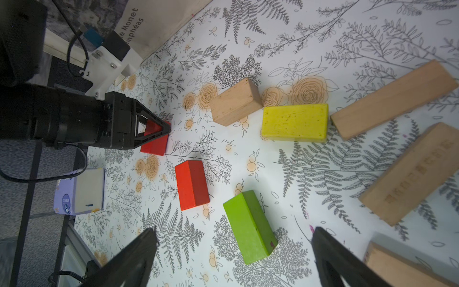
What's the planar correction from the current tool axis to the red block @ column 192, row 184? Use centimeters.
left 5.5 centimeters; down 5.4 centimeters
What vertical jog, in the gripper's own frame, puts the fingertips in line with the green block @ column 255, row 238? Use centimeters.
down 6.2 centimeters
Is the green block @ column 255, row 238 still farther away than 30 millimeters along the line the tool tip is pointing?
yes
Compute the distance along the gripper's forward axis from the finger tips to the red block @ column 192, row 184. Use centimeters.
around 10.9 centimeters
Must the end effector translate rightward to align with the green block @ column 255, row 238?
yes
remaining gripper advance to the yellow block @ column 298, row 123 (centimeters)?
around 8.3 centimeters
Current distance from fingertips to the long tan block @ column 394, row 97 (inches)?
around 6.4 inches
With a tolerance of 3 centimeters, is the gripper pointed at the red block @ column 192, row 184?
no
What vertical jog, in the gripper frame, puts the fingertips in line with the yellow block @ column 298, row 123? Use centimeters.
up 3.7 centimeters
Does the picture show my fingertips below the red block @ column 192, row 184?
yes
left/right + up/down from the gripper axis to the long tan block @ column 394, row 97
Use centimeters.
right 13.1 centimeters; up 6.2 centimeters
